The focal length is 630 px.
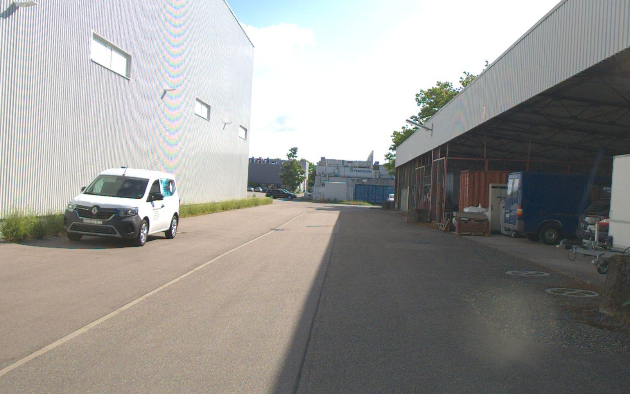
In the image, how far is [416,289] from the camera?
10.0 metres

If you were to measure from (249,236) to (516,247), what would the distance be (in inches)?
338

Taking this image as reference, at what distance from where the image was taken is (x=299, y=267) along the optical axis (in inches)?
510

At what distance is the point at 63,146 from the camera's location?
21753 millimetres

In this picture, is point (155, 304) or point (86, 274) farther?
point (86, 274)

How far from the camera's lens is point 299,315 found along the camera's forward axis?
7806 mm

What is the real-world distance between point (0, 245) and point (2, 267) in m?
3.01

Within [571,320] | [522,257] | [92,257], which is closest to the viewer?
[571,320]

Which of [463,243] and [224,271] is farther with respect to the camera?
[463,243]

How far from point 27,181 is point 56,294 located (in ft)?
38.2

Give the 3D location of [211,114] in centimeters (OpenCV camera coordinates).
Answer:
(-723, -546, 4429)

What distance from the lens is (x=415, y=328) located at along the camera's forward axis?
285 inches

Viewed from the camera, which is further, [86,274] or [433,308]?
[86,274]

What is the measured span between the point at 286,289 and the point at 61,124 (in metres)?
14.6

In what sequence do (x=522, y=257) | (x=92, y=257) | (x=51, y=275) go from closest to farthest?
(x=51, y=275) < (x=92, y=257) < (x=522, y=257)

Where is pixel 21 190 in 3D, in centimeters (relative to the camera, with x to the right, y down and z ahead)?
(-873, -19, 1917)

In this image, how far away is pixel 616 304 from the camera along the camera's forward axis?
798 centimetres

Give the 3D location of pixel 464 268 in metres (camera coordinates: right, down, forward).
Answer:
(3.16, 1.43, 13.24)

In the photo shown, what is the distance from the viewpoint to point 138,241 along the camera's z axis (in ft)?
50.2

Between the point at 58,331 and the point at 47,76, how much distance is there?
604 inches

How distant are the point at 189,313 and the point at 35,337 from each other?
193 centimetres

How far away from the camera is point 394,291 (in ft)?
32.6

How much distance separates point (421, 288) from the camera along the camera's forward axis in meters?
10.4
